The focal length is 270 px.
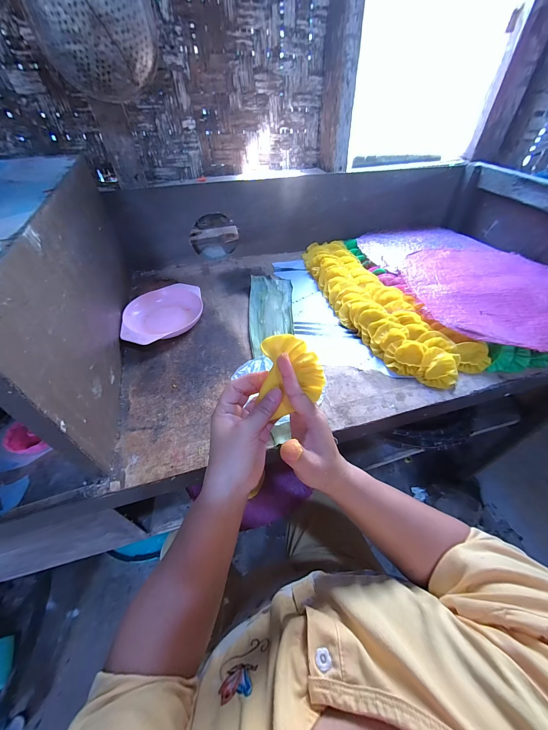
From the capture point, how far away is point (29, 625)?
78.1cm

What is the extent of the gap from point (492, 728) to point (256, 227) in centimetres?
79.5

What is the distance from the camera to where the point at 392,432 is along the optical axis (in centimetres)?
67.0

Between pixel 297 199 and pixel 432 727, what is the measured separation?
825 millimetres

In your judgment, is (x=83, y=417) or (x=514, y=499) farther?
(x=514, y=499)

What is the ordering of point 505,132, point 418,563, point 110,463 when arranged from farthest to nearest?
point 505,132
point 110,463
point 418,563

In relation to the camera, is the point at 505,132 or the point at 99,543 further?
the point at 505,132

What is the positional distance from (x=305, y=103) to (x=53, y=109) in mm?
569

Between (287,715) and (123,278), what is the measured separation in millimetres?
671

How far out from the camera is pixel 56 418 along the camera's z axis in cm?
26.0

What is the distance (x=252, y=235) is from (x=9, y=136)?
1.817ft

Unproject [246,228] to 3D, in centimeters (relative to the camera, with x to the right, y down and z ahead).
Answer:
(-6.9, -34.4, 69.1)

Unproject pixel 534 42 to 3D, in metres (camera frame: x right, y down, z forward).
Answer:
(0.630, -0.781, 0.666)

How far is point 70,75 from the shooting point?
464 mm

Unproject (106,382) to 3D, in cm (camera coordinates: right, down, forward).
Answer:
(-23.9, 2.6, 39.3)

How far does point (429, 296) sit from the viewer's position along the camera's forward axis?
0.542m

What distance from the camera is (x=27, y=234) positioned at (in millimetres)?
276

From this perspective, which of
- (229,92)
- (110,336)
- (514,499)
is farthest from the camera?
(514,499)

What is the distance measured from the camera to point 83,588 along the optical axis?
33.95 inches

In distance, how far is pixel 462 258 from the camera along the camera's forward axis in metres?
0.652

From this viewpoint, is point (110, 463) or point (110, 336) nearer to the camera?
point (110, 463)

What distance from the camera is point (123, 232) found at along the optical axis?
2.084ft

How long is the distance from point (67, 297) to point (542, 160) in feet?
3.802
